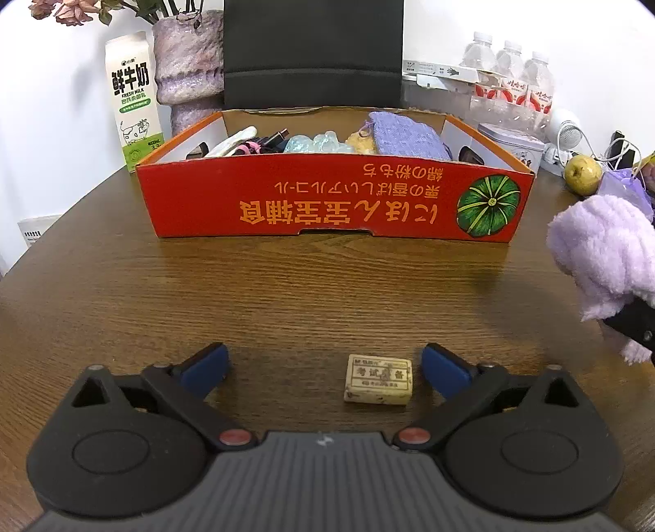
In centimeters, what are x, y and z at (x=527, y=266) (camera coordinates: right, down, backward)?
(17.2, -0.6, -22.0)

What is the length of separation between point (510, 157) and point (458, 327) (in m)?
0.176

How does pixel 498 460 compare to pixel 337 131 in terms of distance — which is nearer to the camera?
pixel 498 460

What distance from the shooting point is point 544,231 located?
0.266 meters

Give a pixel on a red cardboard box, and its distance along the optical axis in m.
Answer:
(336, 209), 0.226 m

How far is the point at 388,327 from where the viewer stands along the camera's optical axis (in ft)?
0.570

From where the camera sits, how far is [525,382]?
0.081 m

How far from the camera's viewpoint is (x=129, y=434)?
0.050 meters

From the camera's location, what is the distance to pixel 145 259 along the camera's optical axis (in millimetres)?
224

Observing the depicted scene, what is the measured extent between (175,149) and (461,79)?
360mm

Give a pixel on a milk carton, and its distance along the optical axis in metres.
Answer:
(133,100), 0.338 metres

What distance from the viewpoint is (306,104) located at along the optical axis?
384mm

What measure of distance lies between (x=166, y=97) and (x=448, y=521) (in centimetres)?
51.9

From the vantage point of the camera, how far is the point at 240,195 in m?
0.217

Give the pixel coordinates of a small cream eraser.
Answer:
(378, 379)

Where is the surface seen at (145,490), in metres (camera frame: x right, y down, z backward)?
(-0.032, 0.039, -0.037)

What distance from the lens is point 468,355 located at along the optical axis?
15.6 centimetres

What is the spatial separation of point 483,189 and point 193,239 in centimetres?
24.1

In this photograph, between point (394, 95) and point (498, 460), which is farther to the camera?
point (394, 95)

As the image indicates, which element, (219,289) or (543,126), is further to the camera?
(543,126)
